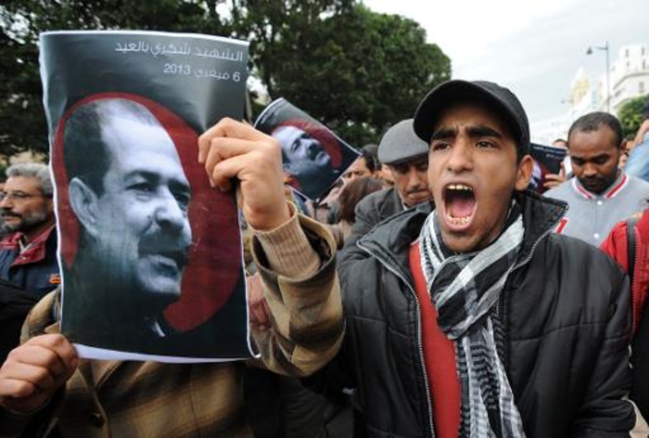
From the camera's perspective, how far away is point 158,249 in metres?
1.15

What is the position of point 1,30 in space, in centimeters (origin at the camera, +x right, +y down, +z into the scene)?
(-795, -465, 1250)

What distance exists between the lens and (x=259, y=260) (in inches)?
44.7

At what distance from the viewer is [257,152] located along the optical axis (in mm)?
1067

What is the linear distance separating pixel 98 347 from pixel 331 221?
3752mm

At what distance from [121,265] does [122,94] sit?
382 millimetres

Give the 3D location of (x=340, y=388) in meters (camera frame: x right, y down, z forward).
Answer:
(0.05, 0.53, 1.59)

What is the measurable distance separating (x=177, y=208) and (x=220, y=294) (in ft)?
0.72

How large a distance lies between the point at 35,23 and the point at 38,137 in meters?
2.78

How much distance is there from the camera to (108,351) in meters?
1.14

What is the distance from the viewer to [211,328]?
1169 mm

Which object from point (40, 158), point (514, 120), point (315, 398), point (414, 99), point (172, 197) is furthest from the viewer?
point (414, 99)

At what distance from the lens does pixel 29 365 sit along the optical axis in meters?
1.15

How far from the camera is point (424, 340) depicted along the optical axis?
1455 millimetres

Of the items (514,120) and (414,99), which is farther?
(414,99)

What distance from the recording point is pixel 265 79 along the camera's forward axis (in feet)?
64.0

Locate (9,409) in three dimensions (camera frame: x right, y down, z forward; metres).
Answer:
(-0.77, 0.47, 1.24)

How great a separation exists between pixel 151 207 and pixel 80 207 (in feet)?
0.53

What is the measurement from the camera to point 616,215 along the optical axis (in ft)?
9.68

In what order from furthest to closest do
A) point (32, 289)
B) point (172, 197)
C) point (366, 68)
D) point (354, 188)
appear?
point (366, 68), point (354, 188), point (32, 289), point (172, 197)

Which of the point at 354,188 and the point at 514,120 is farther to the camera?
the point at 354,188

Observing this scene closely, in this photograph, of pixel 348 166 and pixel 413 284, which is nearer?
pixel 413 284

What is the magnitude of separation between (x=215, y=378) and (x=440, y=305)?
0.65 metres
